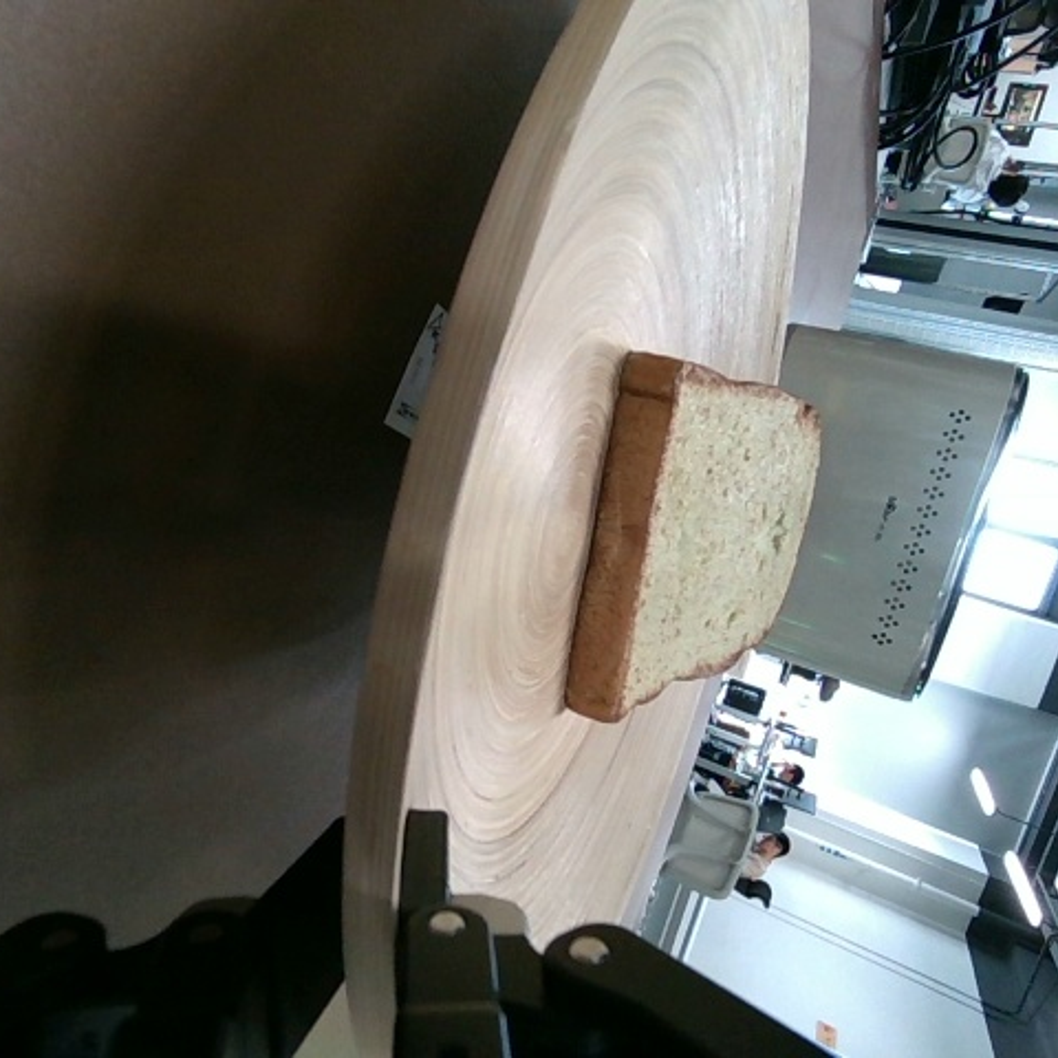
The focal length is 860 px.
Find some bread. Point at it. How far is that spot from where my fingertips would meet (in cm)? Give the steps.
Where the fingertips would meet: pixel (380, 861), depth ≈ 16.4 cm
Bread: pixel (715, 457), depth ≈ 23.7 cm
Forward = object depth - fingertip depth = 23.7 - 16.4 = 7.3 cm
Right of the fingertips ≈ 8.8 cm
Down from the fingertips ≈ -8.5 cm
Total distance = √(forward² + right² + down²) = √(7.3² + 8.8² + (-8.5)²) = 14.2 cm
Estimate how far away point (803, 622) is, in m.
0.62
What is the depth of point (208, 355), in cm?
15.6
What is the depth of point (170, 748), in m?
0.18
